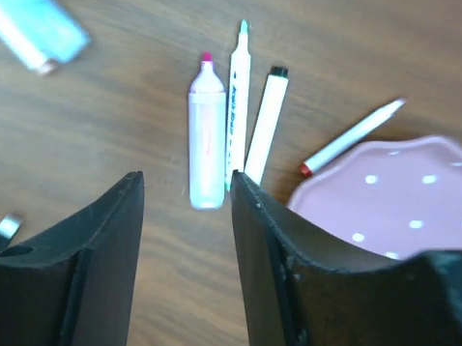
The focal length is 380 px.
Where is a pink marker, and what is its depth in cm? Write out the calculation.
Position in the image: (206, 98)
Edges: (207, 53), (207, 208)
Span in the image = 208 - 53 = 155 px
True span ≈ 10.4 cm
Distance = focal length × true span / span in the image = 380 × 10.4 / 155 = 25.5 cm
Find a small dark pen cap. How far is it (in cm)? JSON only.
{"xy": [281, 72], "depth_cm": 25.0}
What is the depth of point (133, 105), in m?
0.253
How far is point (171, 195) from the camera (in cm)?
26.8
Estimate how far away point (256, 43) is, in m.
0.250
